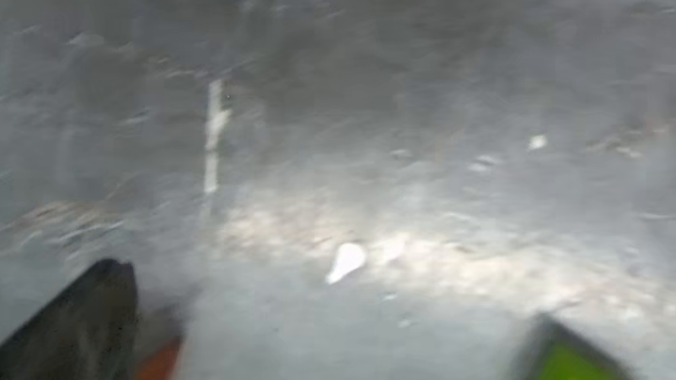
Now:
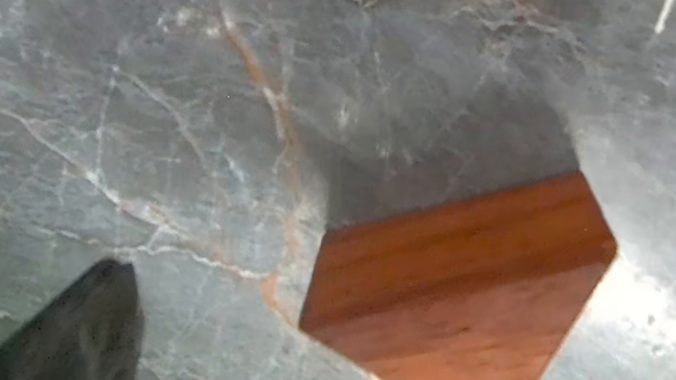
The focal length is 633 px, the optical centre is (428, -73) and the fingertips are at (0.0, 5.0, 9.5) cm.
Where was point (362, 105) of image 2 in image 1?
out of view
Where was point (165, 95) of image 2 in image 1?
out of view
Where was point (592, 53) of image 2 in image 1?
[158, 231]
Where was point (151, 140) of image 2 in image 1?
out of view
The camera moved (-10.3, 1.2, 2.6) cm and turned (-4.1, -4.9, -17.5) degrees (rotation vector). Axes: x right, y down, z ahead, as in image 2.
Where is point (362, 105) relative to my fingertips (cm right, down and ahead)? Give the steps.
Match in image 1: out of view, so can't triangulate
Estimated depth ≈ 13.8 cm
Right of the camera ≈ -1.4 cm
Down from the camera ≈ 3.6 cm
Offset = (right, down, depth) - fingertips = (-1.4, 3.6, 13.8) - (0.0, 5.0, 9.5) = (-1.4, -1.4, 4.3) cm
Between the fingers? no
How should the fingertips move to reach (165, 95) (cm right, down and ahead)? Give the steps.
Match in image 1: out of view, so can't triangulate
Estimated depth ≈ 13.7 cm
Right of the camera ≈ -5.7 cm
Down from the camera ≈ 3.4 cm
Offset = (right, down, depth) - fingertips = (-5.7, 3.4, 13.7) - (0.0, 5.0, 9.5) = (-5.7, -1.6, 4.2) cm
Between the fingers? no
